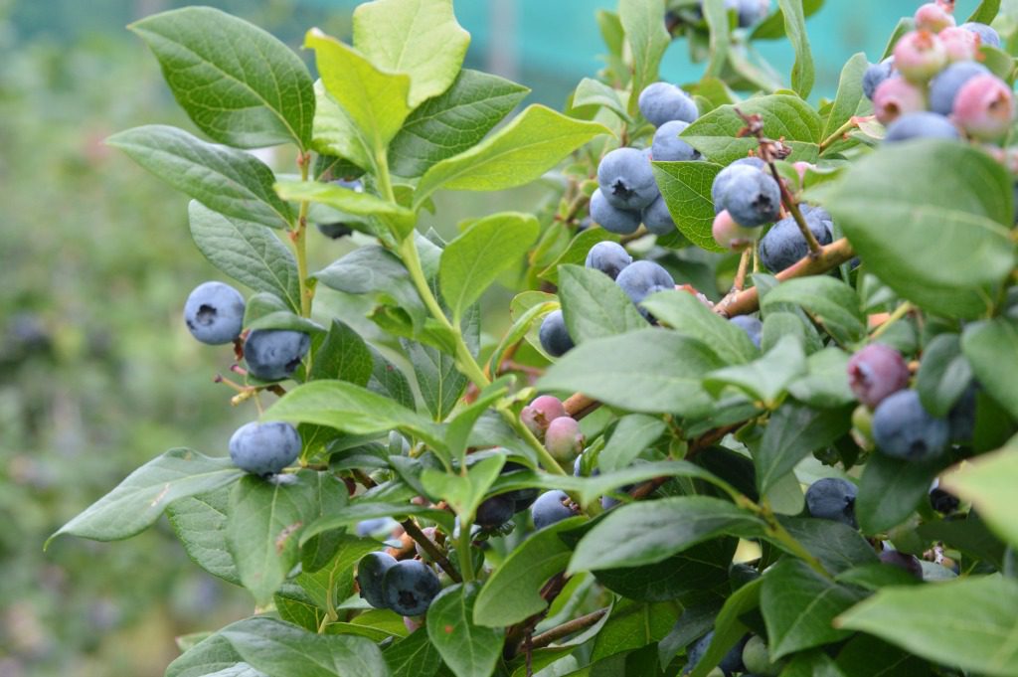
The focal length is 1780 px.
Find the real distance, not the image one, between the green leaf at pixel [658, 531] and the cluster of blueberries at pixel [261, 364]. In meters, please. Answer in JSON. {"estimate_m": 0.103}
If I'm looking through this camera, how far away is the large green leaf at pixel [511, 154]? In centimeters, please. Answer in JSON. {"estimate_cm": 39.5}
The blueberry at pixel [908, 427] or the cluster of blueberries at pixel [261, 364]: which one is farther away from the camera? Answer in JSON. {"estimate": "cluster of blueberries"}
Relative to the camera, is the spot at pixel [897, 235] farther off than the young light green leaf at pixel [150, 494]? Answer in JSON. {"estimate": false}
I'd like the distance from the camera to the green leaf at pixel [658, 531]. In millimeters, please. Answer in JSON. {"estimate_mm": 349}
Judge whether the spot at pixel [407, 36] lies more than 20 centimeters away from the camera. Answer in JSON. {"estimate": true}
